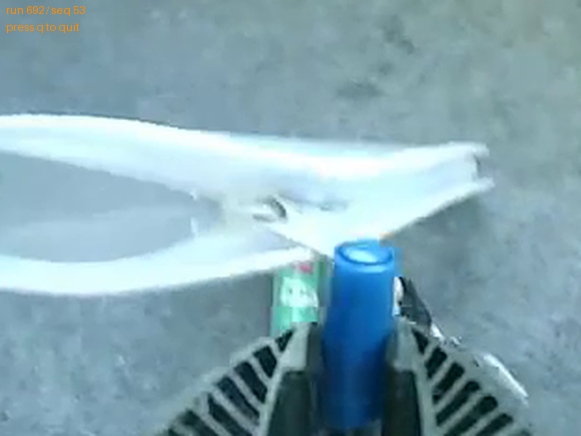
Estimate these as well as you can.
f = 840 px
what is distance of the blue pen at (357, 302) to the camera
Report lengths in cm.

11.9

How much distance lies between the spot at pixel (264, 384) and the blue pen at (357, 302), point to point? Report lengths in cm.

1.7

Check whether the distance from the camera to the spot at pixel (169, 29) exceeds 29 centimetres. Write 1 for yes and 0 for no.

1

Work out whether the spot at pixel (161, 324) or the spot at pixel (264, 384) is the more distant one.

spot at pixel (161, 324)

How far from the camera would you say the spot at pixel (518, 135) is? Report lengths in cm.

37.6

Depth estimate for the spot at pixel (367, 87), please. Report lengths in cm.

41.6

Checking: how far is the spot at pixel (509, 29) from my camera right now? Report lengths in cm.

40.7

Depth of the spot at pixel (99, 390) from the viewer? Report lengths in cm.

38.2

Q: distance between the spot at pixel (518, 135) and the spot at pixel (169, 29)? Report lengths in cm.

21.0

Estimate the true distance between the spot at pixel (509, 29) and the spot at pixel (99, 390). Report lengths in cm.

25.4

